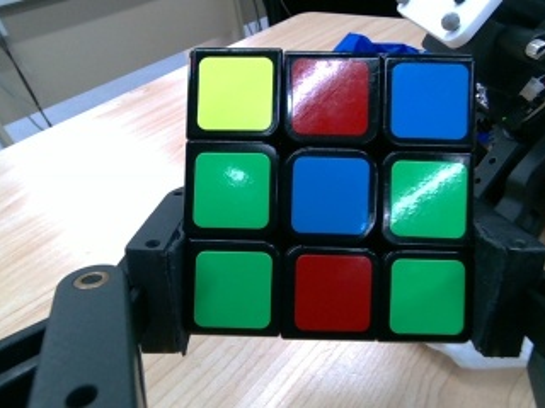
- Determine whether the colour-tiled puzzle cube is wider than 8 centimetres.
- no
- please estimate depth for the colour-tiled puzzle cube
(Unit: cm)
- around 7.9 centimetres
